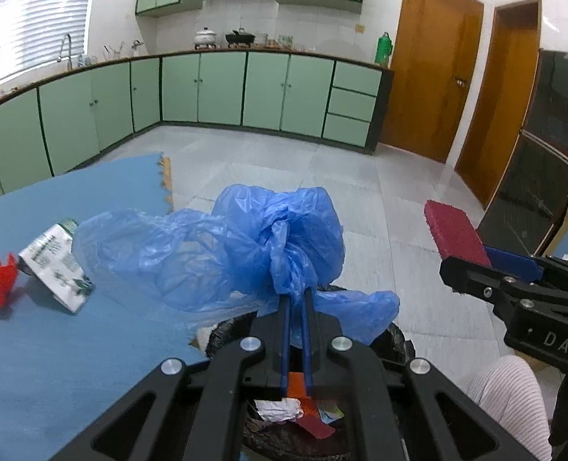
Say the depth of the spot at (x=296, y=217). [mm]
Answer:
113 mm
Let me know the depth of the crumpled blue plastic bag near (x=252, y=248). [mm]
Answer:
98 mm
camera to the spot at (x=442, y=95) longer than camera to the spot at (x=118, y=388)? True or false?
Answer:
true
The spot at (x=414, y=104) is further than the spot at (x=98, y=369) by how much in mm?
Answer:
1928 mm
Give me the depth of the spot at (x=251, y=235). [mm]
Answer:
106 mm
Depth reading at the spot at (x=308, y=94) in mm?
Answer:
1826 mm
